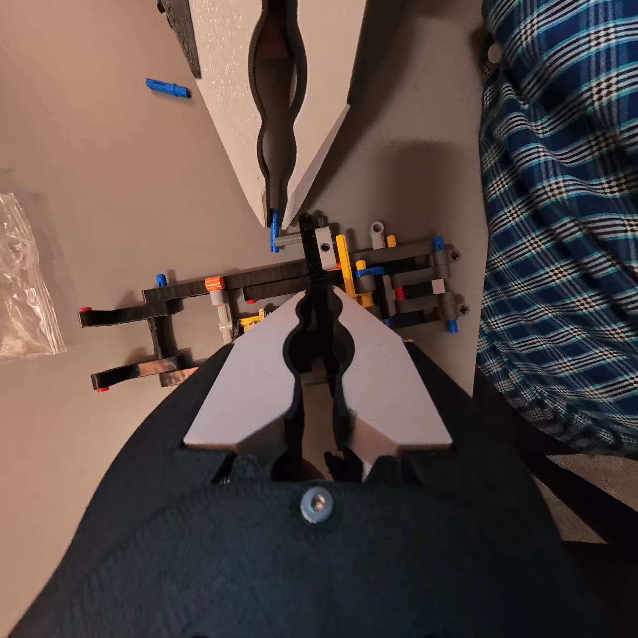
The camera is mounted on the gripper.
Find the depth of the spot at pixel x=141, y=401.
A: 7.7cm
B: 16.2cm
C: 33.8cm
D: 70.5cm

B

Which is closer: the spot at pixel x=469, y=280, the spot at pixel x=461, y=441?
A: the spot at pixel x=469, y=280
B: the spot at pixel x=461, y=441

B

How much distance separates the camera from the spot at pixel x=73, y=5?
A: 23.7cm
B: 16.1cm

B

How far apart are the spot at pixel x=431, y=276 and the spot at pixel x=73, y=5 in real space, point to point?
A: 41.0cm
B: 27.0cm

B

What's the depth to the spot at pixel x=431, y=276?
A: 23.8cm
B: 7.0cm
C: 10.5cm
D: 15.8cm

D

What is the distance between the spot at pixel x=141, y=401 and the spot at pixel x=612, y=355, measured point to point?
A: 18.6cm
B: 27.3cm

B

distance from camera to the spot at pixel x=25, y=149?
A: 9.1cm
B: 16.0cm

B

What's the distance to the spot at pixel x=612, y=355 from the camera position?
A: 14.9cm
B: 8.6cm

A

